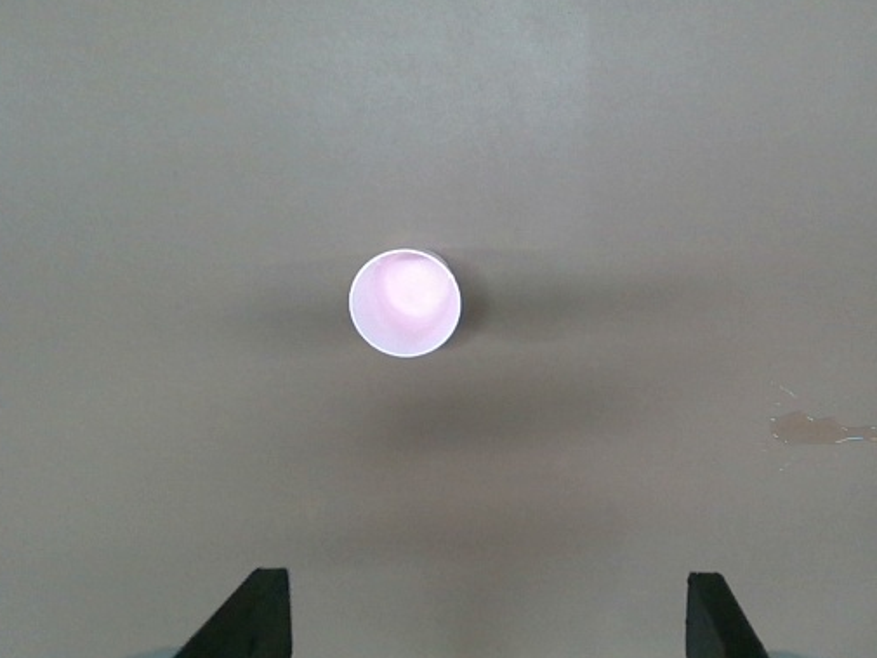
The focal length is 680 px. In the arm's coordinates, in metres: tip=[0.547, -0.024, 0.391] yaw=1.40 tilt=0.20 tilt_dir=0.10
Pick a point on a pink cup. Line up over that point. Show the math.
Pink cup: pixel (403, 297)
Where the gripper would land: (494, 274)
Gap right in the image ≈ -0.074 m
Gap up in the image ≈ -0.015 m
Image right, in the arm's axes = (cos(yaw), sin(yaw)) = (cos(1.40), sin(1.40)) = (0.170, 0.985)
Image up, in the arm's axes = (-sin(yaw), cos(yaw)) = (-0.985, 0.170)
Move = gap right × image right + gap up × image up = -0.074 × (0.170, 0.985) + (-0.015) × (-0.985, 0.170) = (0.002, -0.075) m
New position = tip + move = (0.547, -0.024) + (0.002, -0.075) = (0.549, -0.099) m
Distance to move = √(0.002² + (-0.075)²) = 0.075 m
Lined up before the move (within 0.02 m)? 0.075 ≥ 0.02, so no
